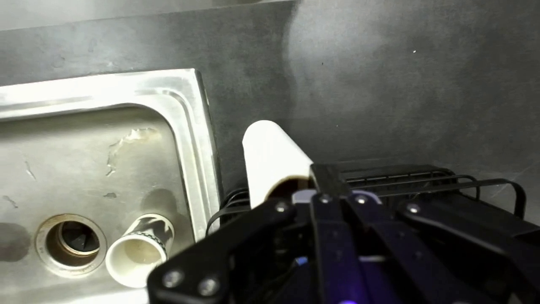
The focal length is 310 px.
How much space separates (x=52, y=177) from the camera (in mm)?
518

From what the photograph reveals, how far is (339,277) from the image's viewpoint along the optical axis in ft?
0.250

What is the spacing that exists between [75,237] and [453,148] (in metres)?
0.662

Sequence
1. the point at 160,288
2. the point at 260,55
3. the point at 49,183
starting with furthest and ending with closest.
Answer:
the point at 49,183, the point at 260,55, the point at 160,288

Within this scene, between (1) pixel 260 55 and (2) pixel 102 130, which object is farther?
(2) pixel 102 130

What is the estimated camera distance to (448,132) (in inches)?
15.92

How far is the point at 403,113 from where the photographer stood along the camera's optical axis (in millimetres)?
392

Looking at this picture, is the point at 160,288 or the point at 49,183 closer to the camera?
the point at 160,288

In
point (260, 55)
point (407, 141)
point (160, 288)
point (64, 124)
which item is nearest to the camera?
point (160, 288)

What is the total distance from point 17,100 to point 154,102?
0.484 ft

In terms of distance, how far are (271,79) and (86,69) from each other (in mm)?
209

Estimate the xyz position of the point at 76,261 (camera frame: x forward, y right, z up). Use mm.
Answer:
(591, -371, -210)

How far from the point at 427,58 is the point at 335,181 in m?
0.310

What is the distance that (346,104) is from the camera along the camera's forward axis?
0.382 metres

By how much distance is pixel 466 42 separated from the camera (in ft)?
1.237

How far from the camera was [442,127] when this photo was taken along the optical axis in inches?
15.82

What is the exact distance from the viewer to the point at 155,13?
34.0 centimetres

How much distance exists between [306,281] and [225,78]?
310 mm

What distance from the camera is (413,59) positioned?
0.376 m

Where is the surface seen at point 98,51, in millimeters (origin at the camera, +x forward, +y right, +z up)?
(345, -192, 112)

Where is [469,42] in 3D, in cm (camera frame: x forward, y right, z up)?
(37.8, 24.2, 13.3)

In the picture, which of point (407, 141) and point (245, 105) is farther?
point (407, 141)

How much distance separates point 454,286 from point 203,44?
34.0 cm
